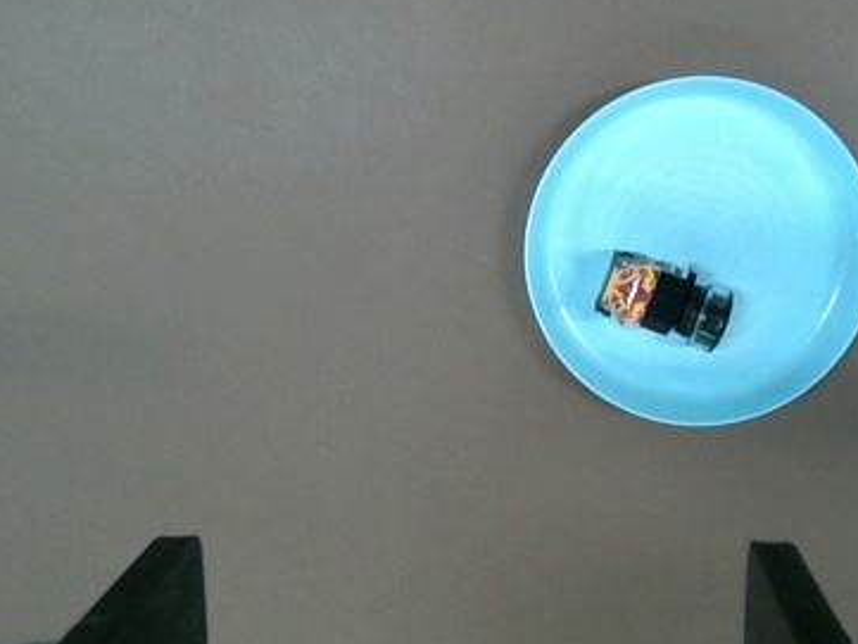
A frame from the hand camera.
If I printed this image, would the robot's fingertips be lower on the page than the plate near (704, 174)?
yes
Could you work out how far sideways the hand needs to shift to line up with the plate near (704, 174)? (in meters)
0.102m to the right
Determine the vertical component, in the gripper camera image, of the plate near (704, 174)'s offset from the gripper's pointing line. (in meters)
0.070m up
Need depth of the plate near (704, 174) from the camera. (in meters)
about 0.493m
